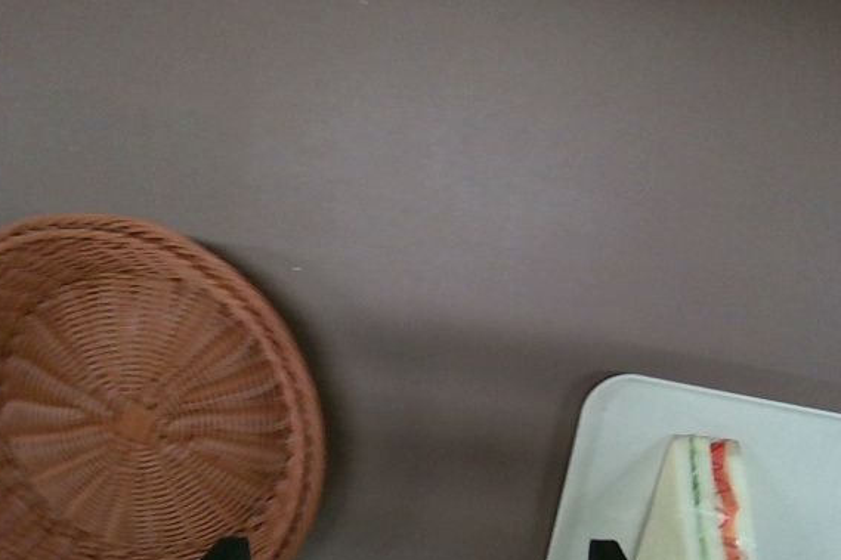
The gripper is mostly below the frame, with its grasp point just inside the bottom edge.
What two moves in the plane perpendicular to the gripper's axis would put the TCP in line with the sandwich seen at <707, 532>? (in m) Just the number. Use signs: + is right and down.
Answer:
(0.171, 0.094)
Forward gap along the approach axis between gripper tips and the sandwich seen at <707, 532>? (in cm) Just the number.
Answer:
19.7
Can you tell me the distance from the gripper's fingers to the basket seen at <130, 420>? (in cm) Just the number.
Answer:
34.6
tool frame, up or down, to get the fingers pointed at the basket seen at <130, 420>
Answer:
down
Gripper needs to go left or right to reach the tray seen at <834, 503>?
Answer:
right
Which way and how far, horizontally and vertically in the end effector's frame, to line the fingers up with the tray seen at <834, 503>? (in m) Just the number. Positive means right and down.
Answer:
(0.291, 0.097)
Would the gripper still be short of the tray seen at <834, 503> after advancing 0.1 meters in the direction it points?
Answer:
Yes
